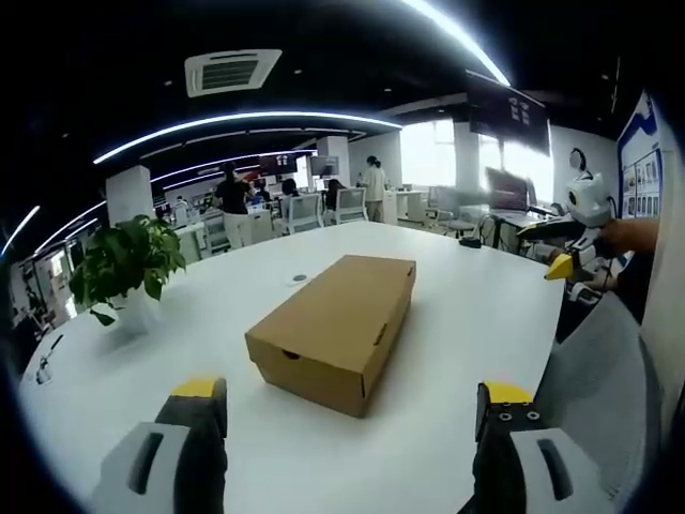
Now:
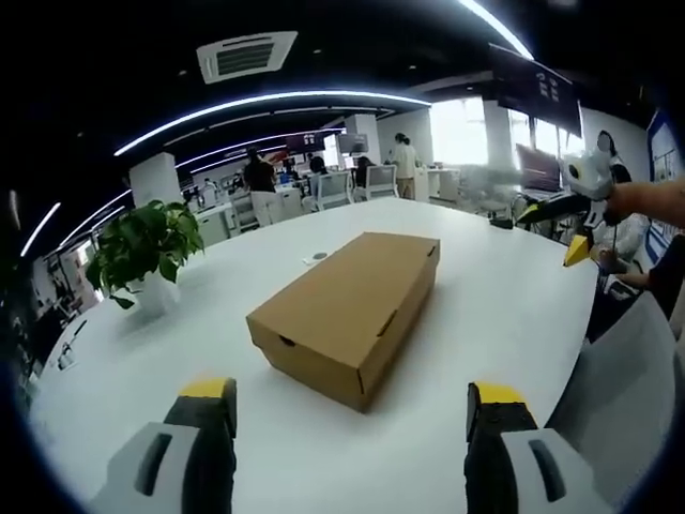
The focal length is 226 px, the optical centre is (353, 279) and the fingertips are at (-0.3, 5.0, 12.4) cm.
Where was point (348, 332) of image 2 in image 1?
[348, 343]
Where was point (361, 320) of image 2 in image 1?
[356, 334]
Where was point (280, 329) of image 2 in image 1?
[282, 344]
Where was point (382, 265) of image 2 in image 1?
[367, 286]
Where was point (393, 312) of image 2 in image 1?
[383, 325]
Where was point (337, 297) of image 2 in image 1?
[331, 315]
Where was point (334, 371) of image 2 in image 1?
[336, 379]
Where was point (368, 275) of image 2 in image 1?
[356, 295]
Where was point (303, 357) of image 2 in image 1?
[305, 369]
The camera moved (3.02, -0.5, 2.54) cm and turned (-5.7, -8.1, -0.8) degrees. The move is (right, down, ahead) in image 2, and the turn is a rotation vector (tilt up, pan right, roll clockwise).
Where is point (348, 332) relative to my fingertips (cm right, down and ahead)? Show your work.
Match in image 1: (348, 343)
Lens distortion: small
With the camera's turn undone = (348, 343) rotated by (5.7, 8.1, 0.8) degrees = (379, 320)
Parallax in x = 379 - 348 = 31 px
Pixels from centre = 379 - 353 = 26 px
Depth = (focal length * move right - pixels from centre * move ahead) / parallax = (226 * 3.02 - 26 * 2.54) / 31 = (682.52 - 66.04) / 31 = 616.48 / 31 = 19.9 cm
Right of the camera = (x - centre x) * depth / focal length = (348 - 353) * 19.9 / 226 = -0.4 cm
Down from the camera = (y - centre y) * depth / focal length = (332 - 279) * 19.9 / 226 = 4.7 cm
From the fingertips = (right, down, depth) - fingertips = (-0.4, 4.7, 19.9) - (-0.3, 5.0, 12.4) = (-0.1, -0.3, 7.5) cm
Would closing now pinch that exact spot? no
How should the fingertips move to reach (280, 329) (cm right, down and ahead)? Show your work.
Match in image 1: (282, 344)
Lens distortion: small
With the camera's turn undone = (282, 344) rotated by (5.7, 8.1, 0.8) degrees = (316, 318)
Parallax in x = 316 - 280 = 36 px
Pixels from centre = 316 - 353 = -37 px
Depth = (focal length * move right - pixels from centre * move ahead) / parallax = (226 * 3.02 - (-37) * 2.54) / 36 = (682.52 - (-93.98)) / 36 = 776.5 / 36 = 21.6 cm
Right of the camera ≈ -7.3 cm
Down from the camera ≈ 5.0 cm
From the fingertips = (right, down, depth) - fingertips = (-7.3, 5.0, 21.6) - (-0.3, 5.0, 12.4) = (-7.0, 0.0, 9.2) cm
Would closing now pinch that exact spot? no
